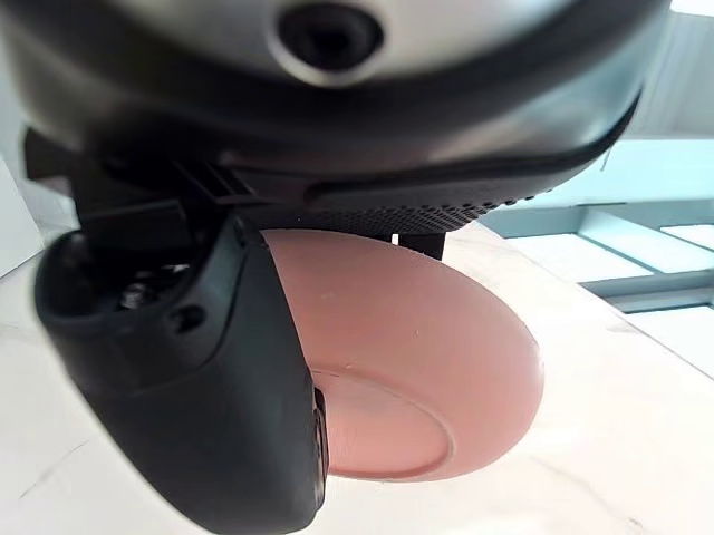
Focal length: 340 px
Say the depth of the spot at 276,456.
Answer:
about 7.1 cm
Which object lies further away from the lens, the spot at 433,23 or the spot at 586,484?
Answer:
the spot at 586,484
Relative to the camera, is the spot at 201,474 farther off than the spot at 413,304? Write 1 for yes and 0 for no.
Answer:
0
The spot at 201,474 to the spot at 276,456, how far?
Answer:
about 1.5 cm
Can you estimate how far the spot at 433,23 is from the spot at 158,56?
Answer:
about 3.5 cm
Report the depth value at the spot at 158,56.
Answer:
about 4.2 cm
